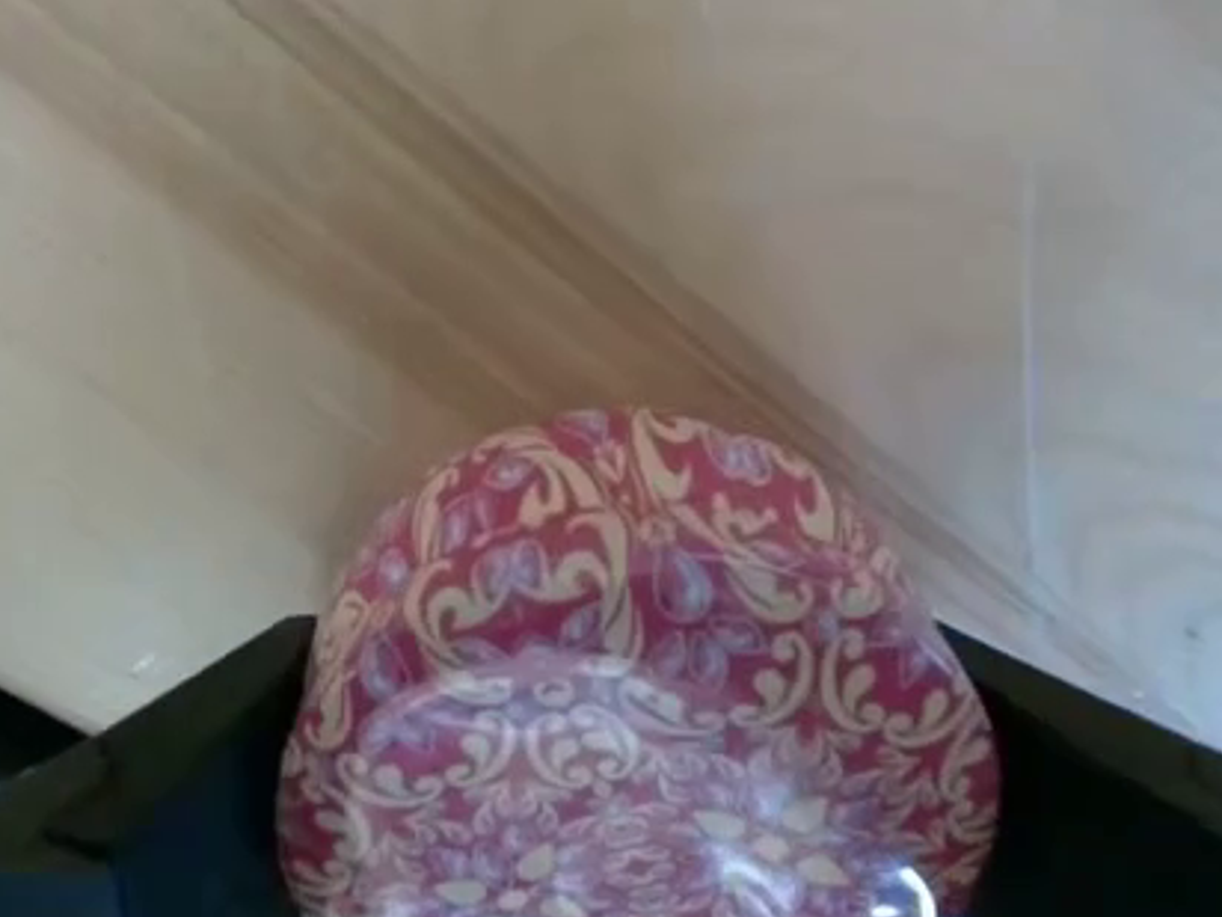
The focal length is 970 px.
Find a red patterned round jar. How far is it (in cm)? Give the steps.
Location: (642, 725)
Edge pixels: (295, 724), (989, 724)
Apparent size = 989 - 295 = 694 px
Physical size: about 5.8 cm
Depth = focal length * physical size / apparent size = 970 * 5.8 / 694 = 8.1 cm
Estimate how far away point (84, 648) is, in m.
0.125
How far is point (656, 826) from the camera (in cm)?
8.4
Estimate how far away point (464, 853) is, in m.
0.085
